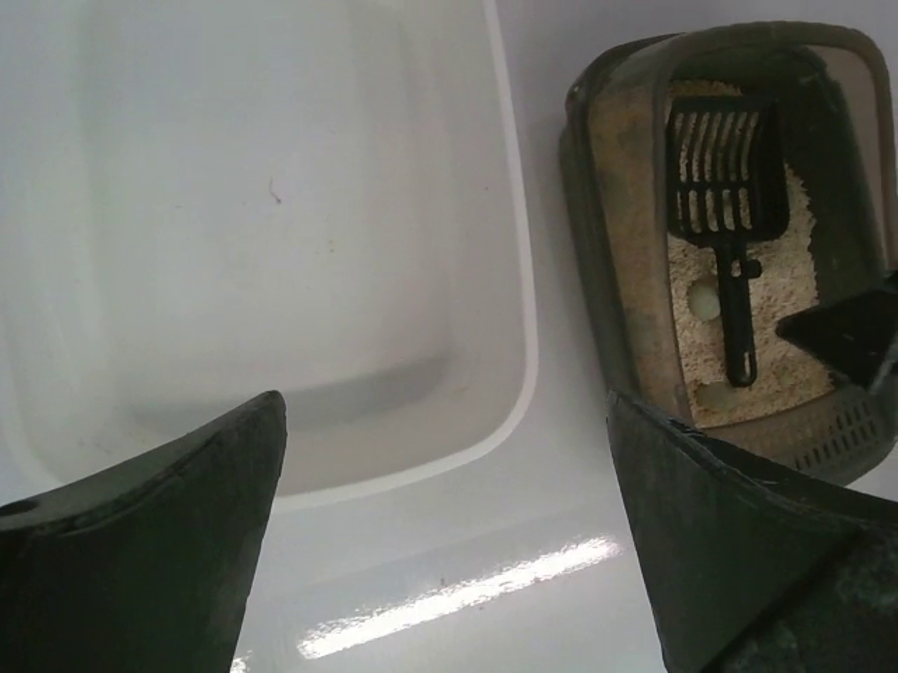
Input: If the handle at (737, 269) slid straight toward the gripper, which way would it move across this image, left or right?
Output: Left
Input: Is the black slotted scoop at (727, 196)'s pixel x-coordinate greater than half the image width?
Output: Yes
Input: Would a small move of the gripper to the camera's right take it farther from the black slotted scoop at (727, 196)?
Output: No
